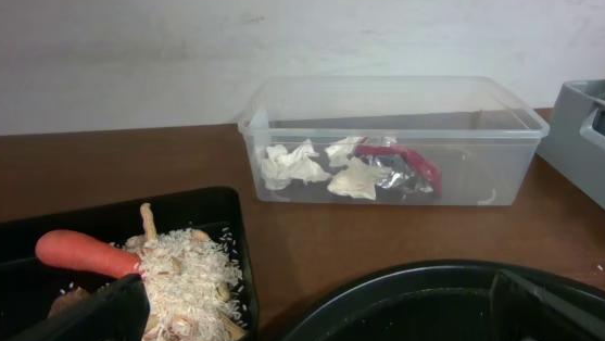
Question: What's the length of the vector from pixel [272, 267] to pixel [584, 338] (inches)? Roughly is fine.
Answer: About 11 inches.

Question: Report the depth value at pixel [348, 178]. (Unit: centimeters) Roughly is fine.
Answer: About 38 centimeters.

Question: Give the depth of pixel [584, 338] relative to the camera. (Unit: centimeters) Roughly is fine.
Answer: About 6 centimeters.

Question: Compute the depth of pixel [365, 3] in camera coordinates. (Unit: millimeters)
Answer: About 541 millimeters.

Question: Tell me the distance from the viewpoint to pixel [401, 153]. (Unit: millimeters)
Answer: About 351 millimeters.

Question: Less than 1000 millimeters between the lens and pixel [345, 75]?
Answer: Yep.

